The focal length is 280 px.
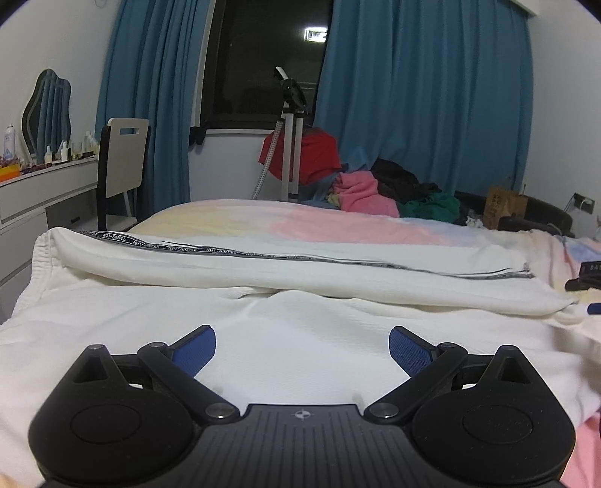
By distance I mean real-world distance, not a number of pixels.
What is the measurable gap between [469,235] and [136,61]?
2.238 metres

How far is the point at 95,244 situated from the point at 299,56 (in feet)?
6.137

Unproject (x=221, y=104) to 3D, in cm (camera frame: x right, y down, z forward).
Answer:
(-57.5, -111.3, 171.8)

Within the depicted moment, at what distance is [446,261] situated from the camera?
0.525 m

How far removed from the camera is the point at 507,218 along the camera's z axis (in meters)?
1.158

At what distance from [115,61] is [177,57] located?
558 millimetres

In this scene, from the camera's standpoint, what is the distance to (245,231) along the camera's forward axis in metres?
0.540

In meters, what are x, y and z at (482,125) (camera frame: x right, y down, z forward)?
(1.368, -1.032, 1.632)

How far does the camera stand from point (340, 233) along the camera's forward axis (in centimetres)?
59.0

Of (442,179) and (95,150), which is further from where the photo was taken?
(442,179)

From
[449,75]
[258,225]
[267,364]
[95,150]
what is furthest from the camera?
[449,75]

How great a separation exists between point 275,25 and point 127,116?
4.038 ft

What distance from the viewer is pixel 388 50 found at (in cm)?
140.4

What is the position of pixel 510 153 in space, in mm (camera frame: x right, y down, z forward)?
(1704, -885, 1714)

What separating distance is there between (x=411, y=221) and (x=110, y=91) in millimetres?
2146

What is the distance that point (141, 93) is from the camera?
4.773 ft

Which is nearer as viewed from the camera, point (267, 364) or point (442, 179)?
point (267, 364)

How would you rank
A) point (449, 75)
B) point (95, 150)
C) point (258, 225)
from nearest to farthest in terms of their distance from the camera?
point (258, 225) → point (95, 150) → point (449, 75)

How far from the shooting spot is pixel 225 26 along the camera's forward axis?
1446mm

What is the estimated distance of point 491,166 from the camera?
176.3 cm

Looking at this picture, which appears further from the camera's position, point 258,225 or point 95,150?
point 95,150

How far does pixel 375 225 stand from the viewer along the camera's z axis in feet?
2.141

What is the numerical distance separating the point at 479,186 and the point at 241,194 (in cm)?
180.3
